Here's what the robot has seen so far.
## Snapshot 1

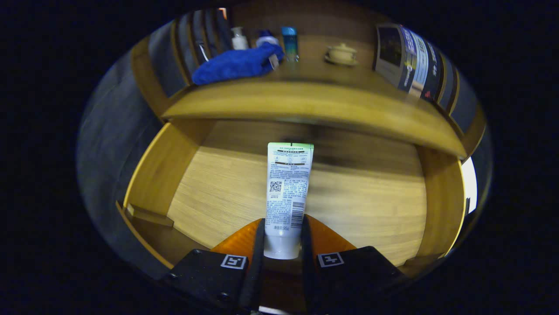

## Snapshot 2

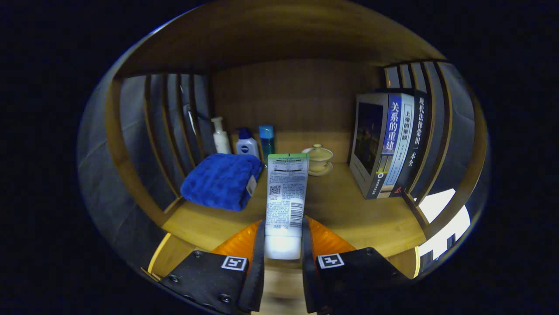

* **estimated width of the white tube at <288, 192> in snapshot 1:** 36 mm
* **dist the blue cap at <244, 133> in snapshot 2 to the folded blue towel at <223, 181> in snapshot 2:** 183 mm
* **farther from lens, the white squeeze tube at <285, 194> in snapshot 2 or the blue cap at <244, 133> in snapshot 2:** The blue cap
